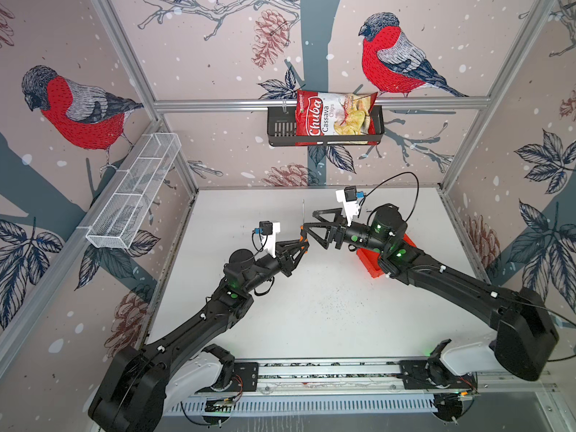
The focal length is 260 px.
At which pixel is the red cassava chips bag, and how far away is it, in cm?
(329, 115), 88.8 cm
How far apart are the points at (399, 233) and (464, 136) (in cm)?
76.6
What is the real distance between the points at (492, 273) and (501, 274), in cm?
4.4
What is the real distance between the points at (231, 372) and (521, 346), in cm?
62.6
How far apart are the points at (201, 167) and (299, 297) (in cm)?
72.3
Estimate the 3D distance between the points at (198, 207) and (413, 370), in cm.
102.2
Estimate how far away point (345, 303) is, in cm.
88.7
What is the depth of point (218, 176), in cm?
123.2
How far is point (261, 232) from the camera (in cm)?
65.7
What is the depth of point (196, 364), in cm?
58.4
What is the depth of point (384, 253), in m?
0.593
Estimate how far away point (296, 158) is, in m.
1.156
